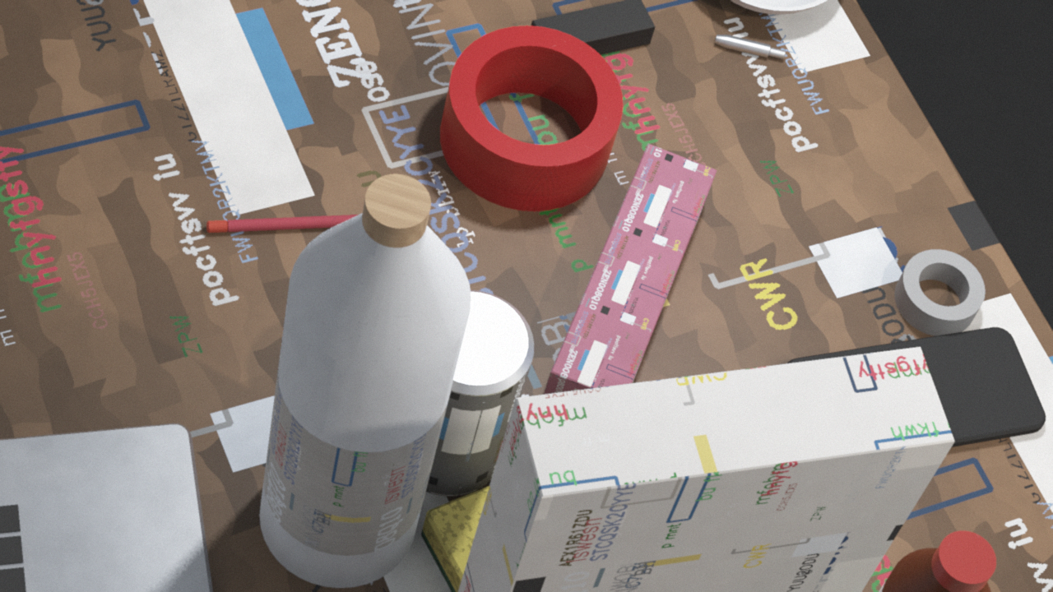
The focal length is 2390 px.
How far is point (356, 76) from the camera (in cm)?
151.1
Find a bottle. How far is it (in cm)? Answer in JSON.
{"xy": [362, 389], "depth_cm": 113.8}
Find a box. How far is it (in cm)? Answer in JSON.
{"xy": [633, 274], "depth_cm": 141.7}
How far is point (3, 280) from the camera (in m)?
1.39
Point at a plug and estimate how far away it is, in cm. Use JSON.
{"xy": [748, 46], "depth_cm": 156.4}
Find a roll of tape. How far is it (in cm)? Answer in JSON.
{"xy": [545, 76], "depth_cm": 150.8}
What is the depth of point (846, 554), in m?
1.16
